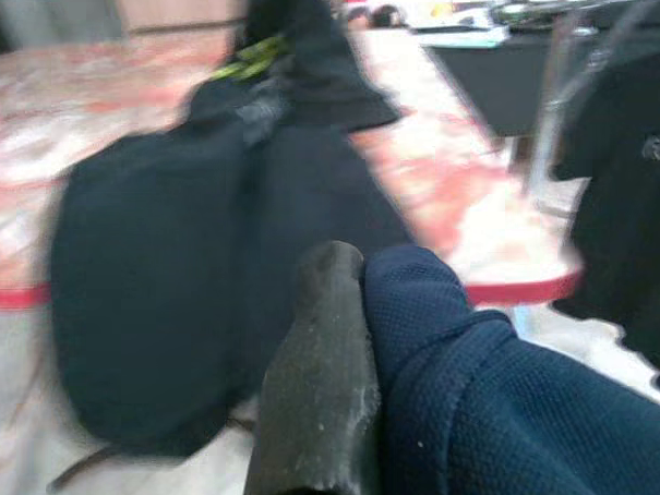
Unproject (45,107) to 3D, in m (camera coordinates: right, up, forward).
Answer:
(-0.347, 0.171, 0.531)

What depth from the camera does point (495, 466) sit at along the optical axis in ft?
0.182

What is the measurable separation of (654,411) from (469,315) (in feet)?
0.092

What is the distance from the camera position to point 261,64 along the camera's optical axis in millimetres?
364

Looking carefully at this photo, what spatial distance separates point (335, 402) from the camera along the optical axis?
5.9 centimetres

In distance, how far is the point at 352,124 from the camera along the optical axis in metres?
0.351

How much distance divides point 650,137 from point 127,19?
1.272 meters

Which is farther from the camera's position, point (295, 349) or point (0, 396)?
point (0, 396)

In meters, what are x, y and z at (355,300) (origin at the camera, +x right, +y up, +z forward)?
(0.004, -0.009, 0.076)

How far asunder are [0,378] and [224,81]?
3.549ft

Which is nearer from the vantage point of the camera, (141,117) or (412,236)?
(412,236)

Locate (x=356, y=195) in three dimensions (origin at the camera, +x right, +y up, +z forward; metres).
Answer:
(0.014, 0.027, 0.235)

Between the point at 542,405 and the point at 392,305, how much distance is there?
26 millimetres

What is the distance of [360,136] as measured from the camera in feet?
1.117

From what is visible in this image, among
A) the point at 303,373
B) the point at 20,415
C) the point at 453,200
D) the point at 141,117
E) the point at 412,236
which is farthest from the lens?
the point at 20,415

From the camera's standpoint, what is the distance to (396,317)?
0.070 metres

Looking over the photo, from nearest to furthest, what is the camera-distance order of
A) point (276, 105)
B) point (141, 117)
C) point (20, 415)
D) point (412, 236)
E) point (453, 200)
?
point (412, 236) < point (453, 200) < point (276, 105) < point (141, 117) < point (20, 415)

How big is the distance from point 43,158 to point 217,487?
70.7 cm

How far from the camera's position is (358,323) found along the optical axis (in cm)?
7.0

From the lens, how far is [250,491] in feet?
0.210

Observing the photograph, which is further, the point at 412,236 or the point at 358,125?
the point at 358,125

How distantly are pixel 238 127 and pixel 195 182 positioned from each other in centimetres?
8.0

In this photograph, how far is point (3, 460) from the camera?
2.912 feet
